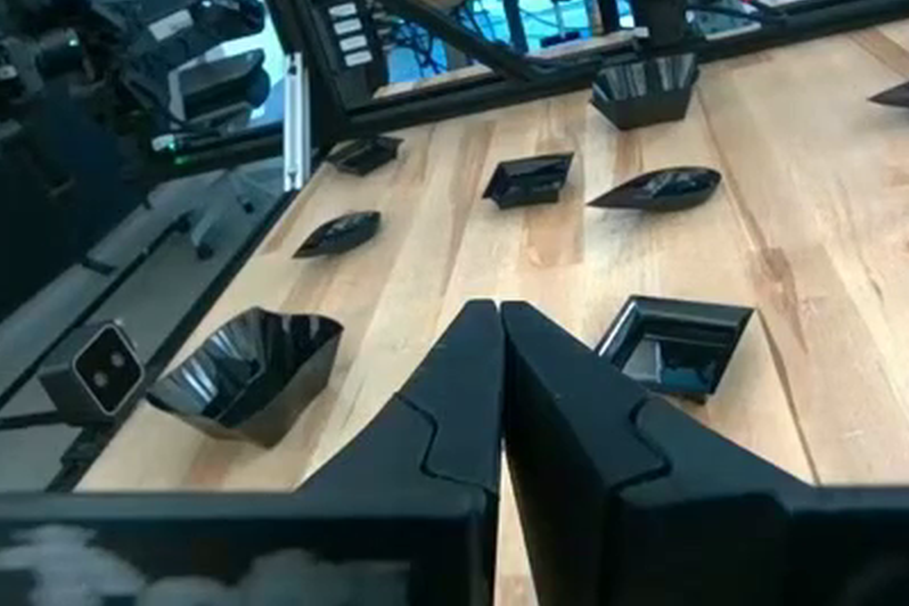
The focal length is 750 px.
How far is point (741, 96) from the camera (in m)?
0.62
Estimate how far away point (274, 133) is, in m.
0.86
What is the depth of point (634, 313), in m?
0.37
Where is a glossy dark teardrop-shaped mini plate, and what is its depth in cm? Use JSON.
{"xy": [677, 187], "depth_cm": 47.5}
